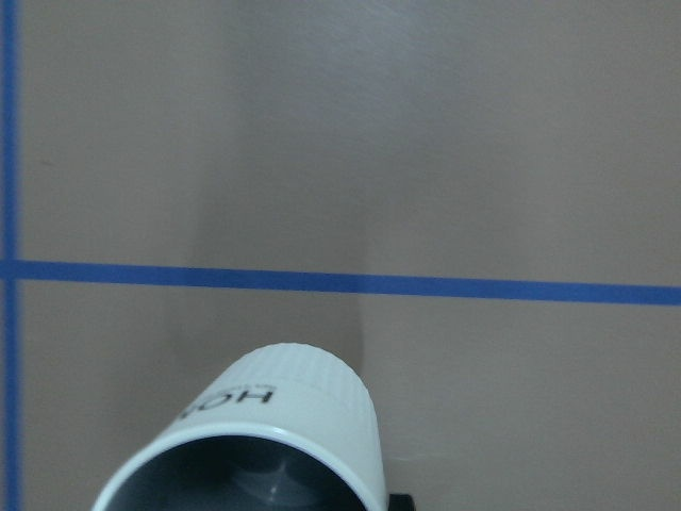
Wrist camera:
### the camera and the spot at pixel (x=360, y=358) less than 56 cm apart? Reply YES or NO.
YES

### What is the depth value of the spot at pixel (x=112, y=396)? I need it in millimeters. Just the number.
266

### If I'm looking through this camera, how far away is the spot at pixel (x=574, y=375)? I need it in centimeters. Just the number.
26.3

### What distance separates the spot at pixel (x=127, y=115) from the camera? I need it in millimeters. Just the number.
259

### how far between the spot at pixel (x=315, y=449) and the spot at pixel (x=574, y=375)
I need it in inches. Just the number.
7.6

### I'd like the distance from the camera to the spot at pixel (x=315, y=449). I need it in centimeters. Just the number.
12.2

